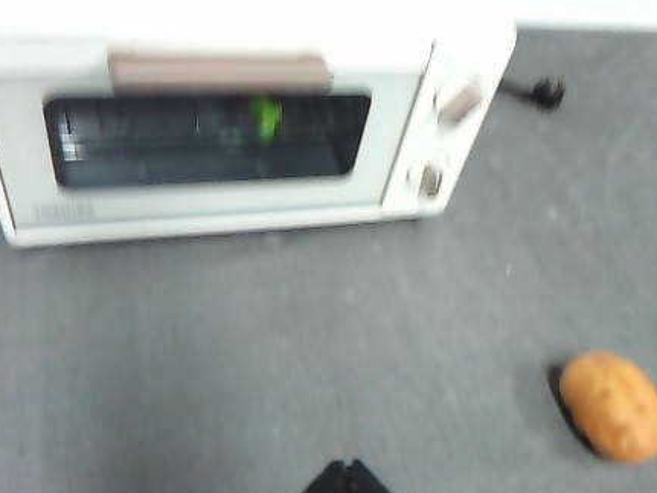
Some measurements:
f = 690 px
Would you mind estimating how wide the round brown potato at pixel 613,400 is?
6.3 cm

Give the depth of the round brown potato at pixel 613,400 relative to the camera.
50.7 cm

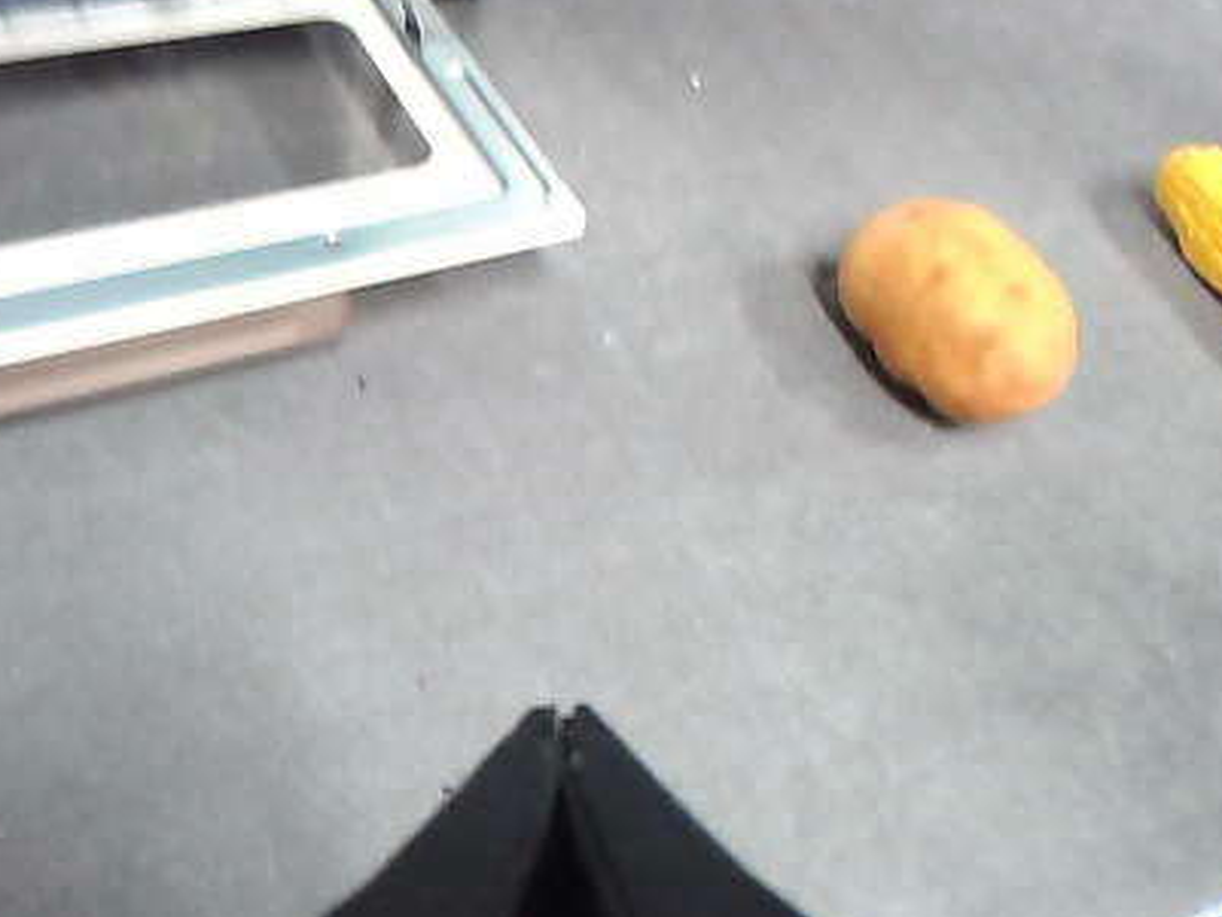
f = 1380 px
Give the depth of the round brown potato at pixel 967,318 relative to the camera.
45.9 cm

